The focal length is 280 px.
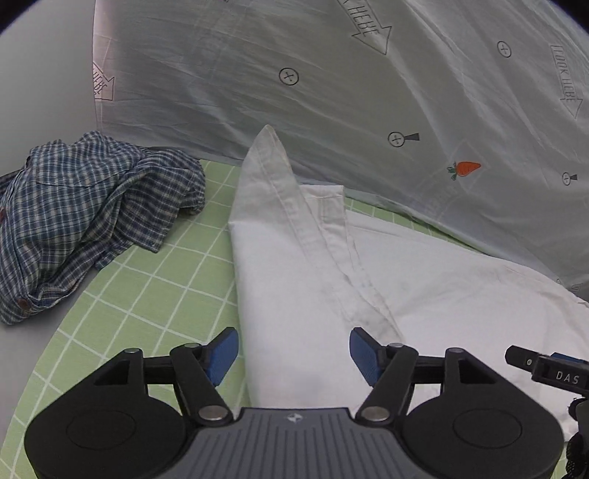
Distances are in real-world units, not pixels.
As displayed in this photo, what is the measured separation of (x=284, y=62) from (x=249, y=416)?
0.415m

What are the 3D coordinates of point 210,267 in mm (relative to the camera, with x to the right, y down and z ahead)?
(-83, 1, 265)

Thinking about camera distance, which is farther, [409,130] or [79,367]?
[409,130]

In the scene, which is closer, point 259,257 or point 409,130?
point 259,257

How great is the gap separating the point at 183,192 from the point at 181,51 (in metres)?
0.287

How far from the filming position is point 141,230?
0.865 feet

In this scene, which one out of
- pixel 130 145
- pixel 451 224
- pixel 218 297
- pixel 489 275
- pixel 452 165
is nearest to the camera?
pixel 218 297

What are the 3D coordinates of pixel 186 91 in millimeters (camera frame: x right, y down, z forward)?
(-180, -294, 369)

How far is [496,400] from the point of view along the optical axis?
0.175 feet

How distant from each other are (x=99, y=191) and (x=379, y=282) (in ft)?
1.003

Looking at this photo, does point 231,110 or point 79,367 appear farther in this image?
point 231,110

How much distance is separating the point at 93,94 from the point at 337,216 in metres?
0.520

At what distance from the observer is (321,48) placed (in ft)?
0.957

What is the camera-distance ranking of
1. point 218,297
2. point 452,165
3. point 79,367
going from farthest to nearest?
point 452,165 → point 218,297 → point 79,367

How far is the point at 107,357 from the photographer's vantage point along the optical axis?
0.173 metres

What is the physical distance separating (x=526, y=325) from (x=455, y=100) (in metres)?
0.359

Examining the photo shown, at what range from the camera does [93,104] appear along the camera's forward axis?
35.9cm

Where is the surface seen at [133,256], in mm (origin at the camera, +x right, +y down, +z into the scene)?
(-166, -11, 250)

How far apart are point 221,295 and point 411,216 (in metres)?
0.350

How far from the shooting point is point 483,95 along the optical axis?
0.289 m

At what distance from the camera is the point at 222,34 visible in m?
0.295

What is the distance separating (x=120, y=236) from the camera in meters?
0.253

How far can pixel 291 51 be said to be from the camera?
300 mm
